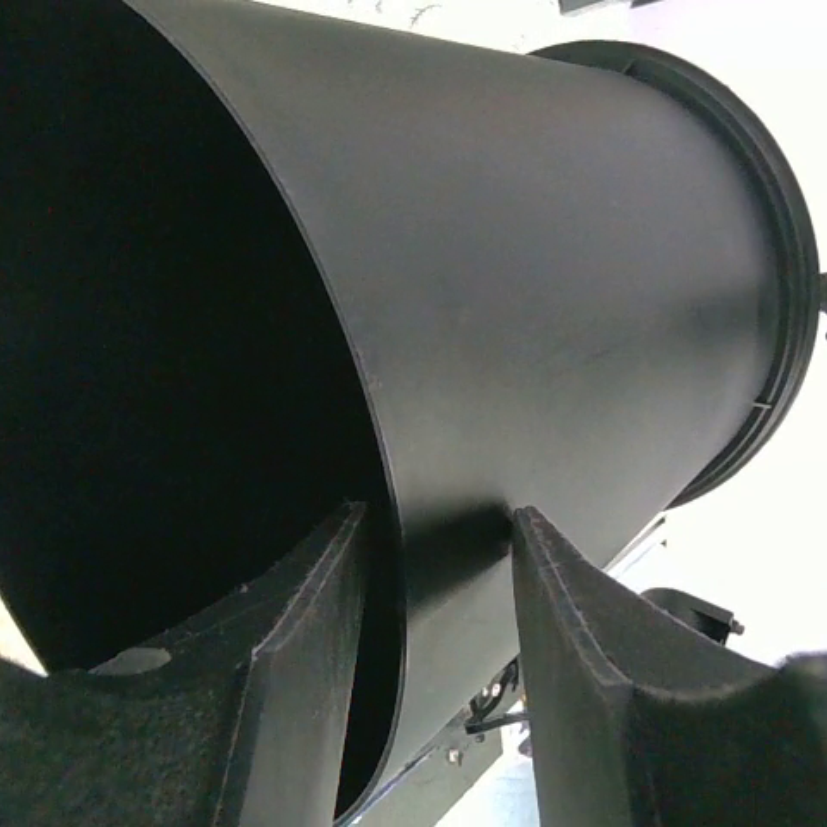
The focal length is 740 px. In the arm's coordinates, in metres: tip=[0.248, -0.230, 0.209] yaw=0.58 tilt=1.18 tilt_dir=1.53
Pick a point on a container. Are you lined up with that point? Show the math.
Container: at (545, 259)
Where the gripper would land, going straight down: (71, 474)
Error right in the picture ≈ 0.019 m
Error up in the picture ≈ 0.053 m
Picture right, in the arm's axes = (cos(yaw), sin(yaw)) = (cos(0.58), sin(0.58)) = (0.836, 0.548)
Picture up, in the arm's axes = (-sin(yaw), cos(yaw)) = (-0.548, 0.836)
Move = error right · picture right + error up · picture up = 0.019 · (0.836, 0.548) + 0.053 · (-0.548, 0.836) = (-0.013, 0.055) m
New position = tip + move = (0.248, -0.230) + (-0.013, 0.055) = (0.235, -0.175) m
Distance to move = √((-0.013)² + 0.055²) = 0.057 m
Lined up (within 0.02 m)? 0.057 ≥ 0.02, so no
